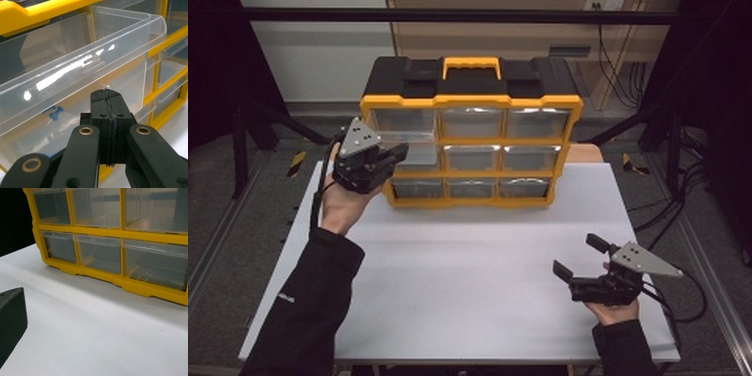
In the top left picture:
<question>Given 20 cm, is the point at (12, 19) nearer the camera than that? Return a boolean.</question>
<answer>true</answer>
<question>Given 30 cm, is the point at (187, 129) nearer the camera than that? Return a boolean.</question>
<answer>false</answer>
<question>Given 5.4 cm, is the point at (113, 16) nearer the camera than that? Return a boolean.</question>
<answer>false</answer>
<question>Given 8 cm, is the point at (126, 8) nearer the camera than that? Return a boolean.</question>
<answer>false</answer>
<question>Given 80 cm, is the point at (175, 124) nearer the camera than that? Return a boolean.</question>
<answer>true</answer>
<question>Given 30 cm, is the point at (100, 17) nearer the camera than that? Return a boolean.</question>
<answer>true</answer>
